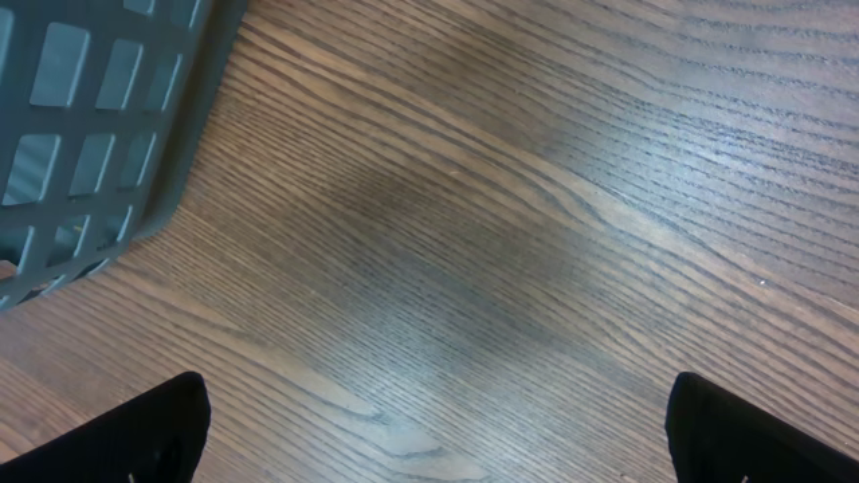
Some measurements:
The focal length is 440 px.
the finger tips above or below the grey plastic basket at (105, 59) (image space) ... Below.
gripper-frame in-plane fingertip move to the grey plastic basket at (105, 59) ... 11.1 centimeters left, 6.4 centimeters up.
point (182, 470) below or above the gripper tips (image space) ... Below.
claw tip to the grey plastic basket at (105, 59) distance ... 15.6 centimeters.
